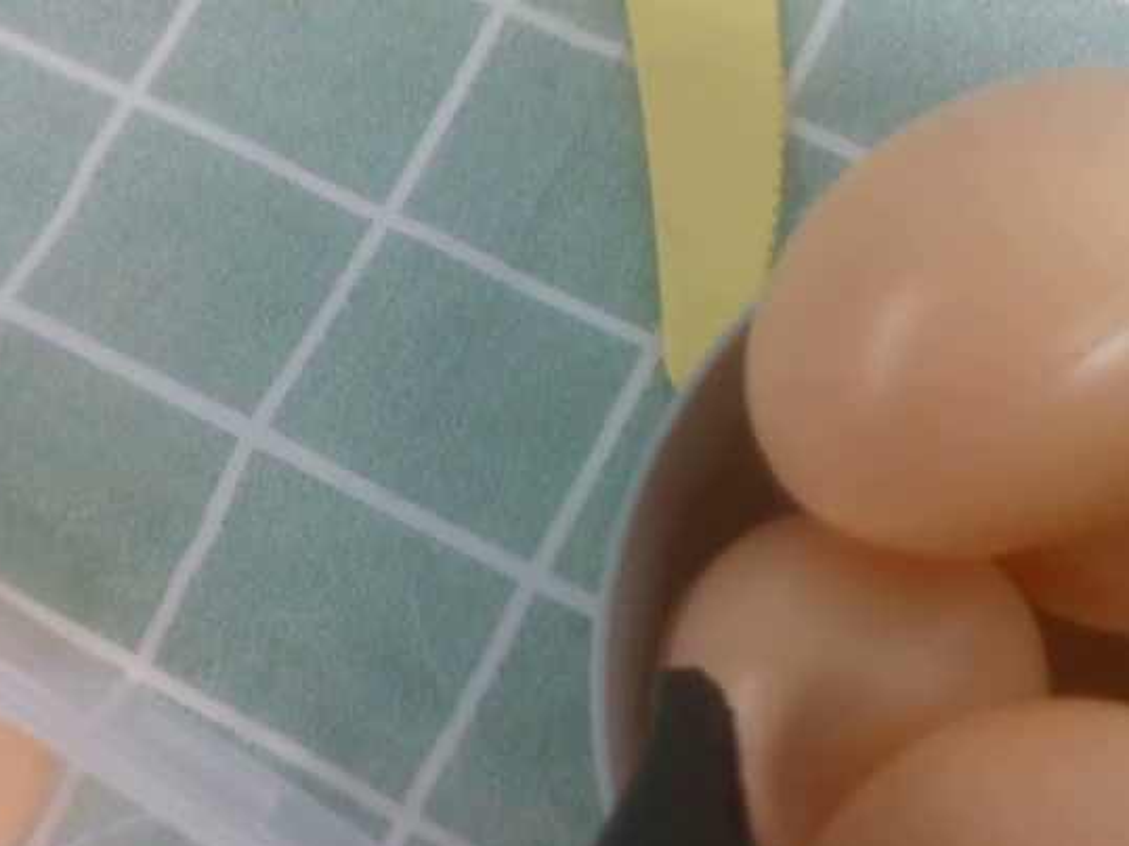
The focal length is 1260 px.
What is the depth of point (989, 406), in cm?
11.3
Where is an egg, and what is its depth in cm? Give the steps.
Pixel: (993, 362)
Edge pixels: (993, 87), (993, 553)
Size in the image = 553 - 87 = 466 px
True size ≈ 4.4 cm
Depth = focal length * true size / size in the image = 1260 * 4.4 / 466 = 11.9 cm
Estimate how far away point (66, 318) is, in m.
0.192
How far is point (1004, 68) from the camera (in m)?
0.178
